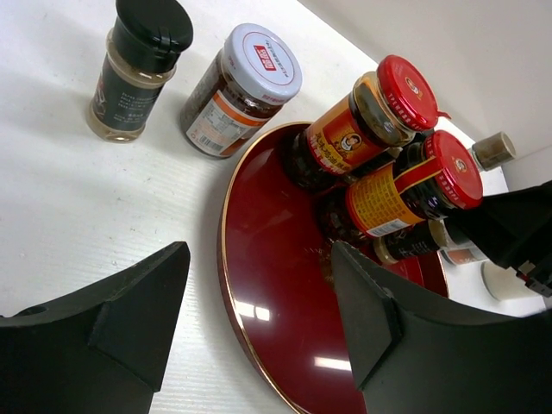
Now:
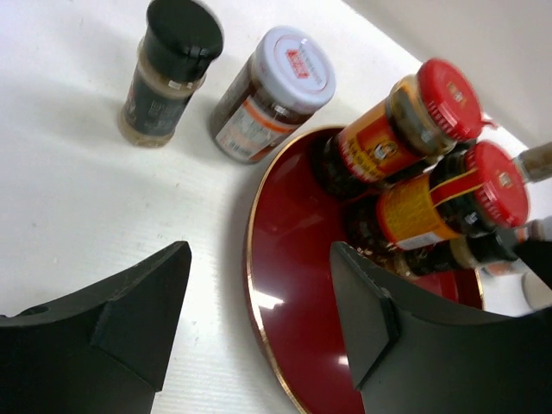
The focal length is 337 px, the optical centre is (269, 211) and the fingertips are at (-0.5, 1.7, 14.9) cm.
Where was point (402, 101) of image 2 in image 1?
[364, 95]
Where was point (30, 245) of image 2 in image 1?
out of view
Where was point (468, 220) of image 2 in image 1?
[430, 204]
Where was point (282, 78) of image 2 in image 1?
[251, 71]
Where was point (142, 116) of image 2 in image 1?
[112, 109]
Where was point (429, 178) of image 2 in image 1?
[393, 167]
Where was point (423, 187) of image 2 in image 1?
[387, 176]
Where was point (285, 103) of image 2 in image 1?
[255, 96]
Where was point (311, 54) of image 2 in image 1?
[278, 50]
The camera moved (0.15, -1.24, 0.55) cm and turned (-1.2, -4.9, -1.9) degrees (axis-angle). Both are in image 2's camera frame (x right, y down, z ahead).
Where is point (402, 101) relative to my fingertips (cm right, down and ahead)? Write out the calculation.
Same point in image 1: (364, 95)
Lens distortion: small
With the camera's turn undone = (364, 95) rotated by (1.2, 4.9, 1.9) degrees = (401, 87)
Parallax in y = 87 - 101 = -14 px
Pixels from centre = 87 - 211 = -124 px
Depth = (focal length · move down - pixels from centre · move ahead) / parallax = (337 · (-1.24) - (-124) · 0.55) / (-14) = (-417.88 - (-68.2)) / (-14) = -349.68 / (-14) = 25.0 cm
Right of the camera = (x - centre x) · depth / focal length = (402 - 269) · 25.0 / 337 = 9.9 cm
Down from the camera = (y - centre y) · depth / focal length = (101 - 211) · 25.0 / 337 = -8.2 cm
From the fingertips = (right, down, depth) - fingertips = (9.9, -8.2, 25.0) - (-0.5, 1.7, 14.9) = (10.4, -9.9, 10.1) cm
Is that point where the fingertips would close? no
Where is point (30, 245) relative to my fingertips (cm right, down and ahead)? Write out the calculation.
Same point in image 1: out of view, so can't triangulate
Depth by eye ≈ 19.5 cm
Right of the camera ≈ -14.0 cm
Down from the camera ≈ 2.0 cm
From the fingertips = (right, down, depth) - fingertips = (-14.0, 2.0, 19.5) - (-0.5, 1.7, 14.9) = (-13.5, 0.3, 4.6) cm
Is that point where the fingertips would close? no
